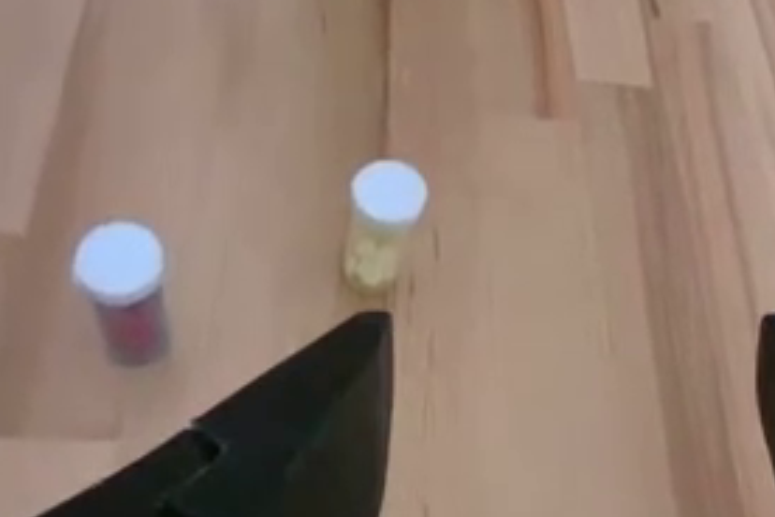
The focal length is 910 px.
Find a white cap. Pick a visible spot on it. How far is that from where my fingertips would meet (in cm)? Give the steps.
Where the fingertips would meet: pixel (589, 346), depth: about 10.9 cm
White cap: pixel (119, 265), depth: about 28.4 cm
Forward = object depth - fingertip depth = 28.4 - 10.9 = 17.5 cm
Right of the fingertips: about -13.0 cm
Down from the fingertips: about 0.5 cm
Straight-line distance = sqrt(forward^2 + right^2 + down^2) = sqrt(17.5^2 + (-13.0)^2 + 0.5^2) = 21.8 cm
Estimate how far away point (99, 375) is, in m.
0.324
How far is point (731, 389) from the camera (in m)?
0.380
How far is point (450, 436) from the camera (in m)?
0.342
